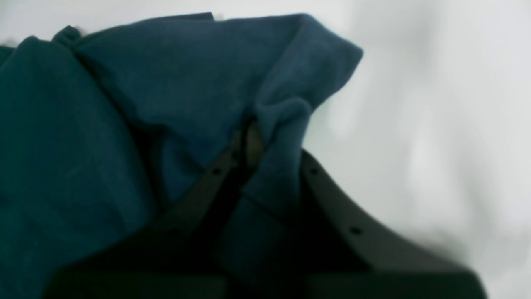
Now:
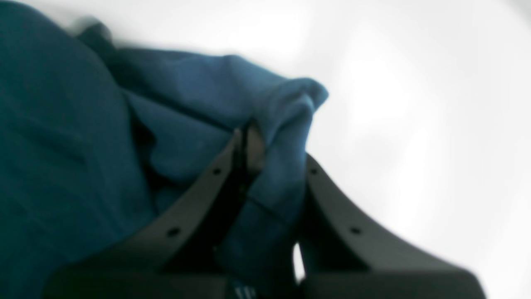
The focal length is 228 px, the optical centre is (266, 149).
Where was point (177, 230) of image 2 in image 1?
on the gripper
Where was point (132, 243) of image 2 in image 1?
on the gripper
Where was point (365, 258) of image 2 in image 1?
on the gripper
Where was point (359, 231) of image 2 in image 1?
on the gripper
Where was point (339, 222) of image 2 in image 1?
on the gripper
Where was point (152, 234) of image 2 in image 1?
on the gripper
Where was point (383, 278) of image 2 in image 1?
on the gripper
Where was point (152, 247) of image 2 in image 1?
on the gripper
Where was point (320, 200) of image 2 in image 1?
on the gripper
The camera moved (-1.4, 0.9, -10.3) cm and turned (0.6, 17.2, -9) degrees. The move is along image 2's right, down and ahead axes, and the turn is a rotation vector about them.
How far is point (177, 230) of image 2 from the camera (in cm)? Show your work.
Match in image 1: it moves with the camera, so can't triangulate
Depth by eye ≈ 6.1 cm
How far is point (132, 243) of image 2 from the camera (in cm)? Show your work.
Match in image 1: it moves with the camera, so can't triangulate
Depth by eye ≈ 5.5 cm
